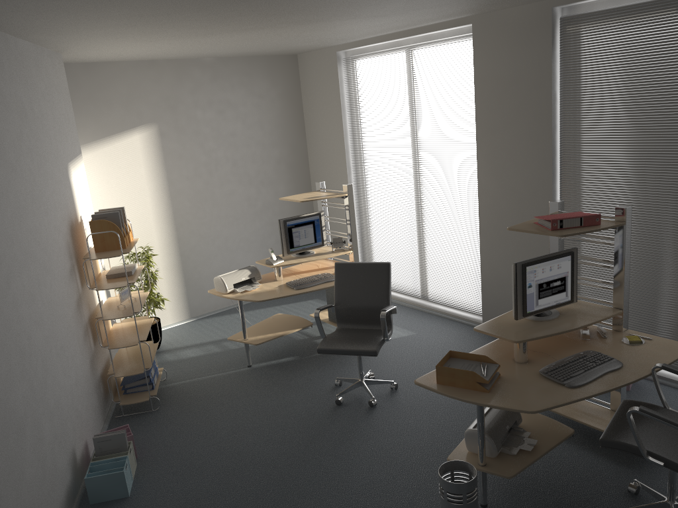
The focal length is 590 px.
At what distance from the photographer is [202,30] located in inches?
176

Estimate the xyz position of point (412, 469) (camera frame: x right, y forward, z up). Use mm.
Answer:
(479, 3841, -1414)

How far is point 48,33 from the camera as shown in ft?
12.9

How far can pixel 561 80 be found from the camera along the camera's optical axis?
478 centimetres

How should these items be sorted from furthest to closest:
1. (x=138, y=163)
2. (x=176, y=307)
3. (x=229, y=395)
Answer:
(x=176, y=307), (x=138, y=163), (x=229, y=395)

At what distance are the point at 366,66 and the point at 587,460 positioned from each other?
4.75m

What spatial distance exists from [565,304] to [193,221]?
4.47 meters

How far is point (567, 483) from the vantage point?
3.57m

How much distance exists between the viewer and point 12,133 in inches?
143

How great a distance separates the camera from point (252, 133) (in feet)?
23.6

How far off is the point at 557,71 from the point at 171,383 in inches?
170

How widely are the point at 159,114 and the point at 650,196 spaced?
491 centimetres

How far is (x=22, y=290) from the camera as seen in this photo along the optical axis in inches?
135

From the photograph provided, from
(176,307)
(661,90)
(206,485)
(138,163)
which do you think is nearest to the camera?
(206,485)

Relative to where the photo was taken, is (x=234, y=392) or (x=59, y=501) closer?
(x=59, y=501)

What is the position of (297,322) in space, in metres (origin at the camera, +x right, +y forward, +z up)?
(-0.41, 5.86, -0.68)

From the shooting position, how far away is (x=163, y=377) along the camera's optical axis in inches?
220

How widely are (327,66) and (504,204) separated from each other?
9.51ft

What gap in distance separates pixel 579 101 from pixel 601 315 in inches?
74.3

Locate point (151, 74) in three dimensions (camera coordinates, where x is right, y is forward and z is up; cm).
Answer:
(-202, 635, 194)

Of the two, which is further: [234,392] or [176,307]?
[176,307]

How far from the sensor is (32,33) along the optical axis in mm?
3852

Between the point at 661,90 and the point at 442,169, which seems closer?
the point at 661,90
